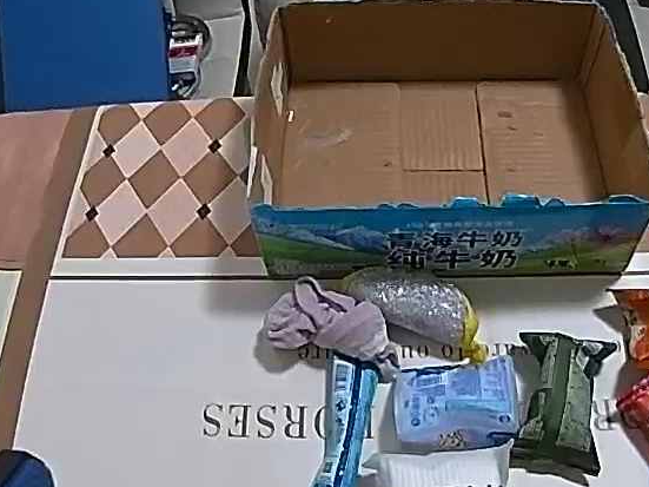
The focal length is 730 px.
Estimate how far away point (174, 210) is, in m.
0.702
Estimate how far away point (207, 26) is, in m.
1.322
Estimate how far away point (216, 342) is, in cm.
62.1
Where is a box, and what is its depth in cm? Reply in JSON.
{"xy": [452, 137], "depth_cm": 73.1}
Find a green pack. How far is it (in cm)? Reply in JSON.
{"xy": [561, 405], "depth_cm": 53.0}
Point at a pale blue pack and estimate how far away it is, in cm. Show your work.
Pixel: (455, 402)
Endpoints: (391, 417), (520, 398)
Size in the image = √((520 - 391)² + (417 - 398)²) = 130 px
Real size ≈ 10.1 cm
Depth = focal length · real size / size in the image = 730 · 10.1 / 130 = 56.7 cm
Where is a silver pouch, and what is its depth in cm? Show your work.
Pixel: (414, 302)
Endpoints: (363, 271), (479, 337)
Size in the image = √((479 - 363)² + (337 - 271)²) = 133 px
Real size ≈ 11.2 cm
Depth = focal length · real size / size in the image = 730 · 11.2 / 133 = 61.5 cm
